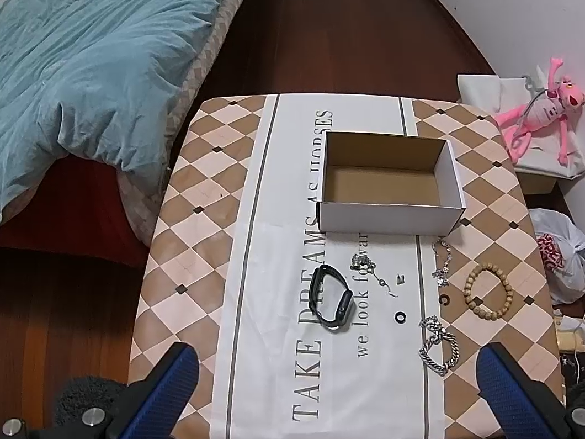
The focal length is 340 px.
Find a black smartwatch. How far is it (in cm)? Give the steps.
Position in the image: (321, 270)
Endpoints: (320, 324), (338, 271)
Size in pixels = sqrt((338 - 320)^2 + (324 - 271)^2) = 56 px
True size: about 7.0 cm
Depth = focal length * true size / size in pixels = 340 * 7.0 / 56 = 42.5 cm
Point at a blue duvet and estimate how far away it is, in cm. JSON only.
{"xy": [82, 63], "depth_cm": 40.2}
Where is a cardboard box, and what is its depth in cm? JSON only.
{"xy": [379, 183], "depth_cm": 49.3}
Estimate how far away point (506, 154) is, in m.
0.54
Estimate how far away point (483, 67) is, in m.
1.36
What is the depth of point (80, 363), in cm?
74.4
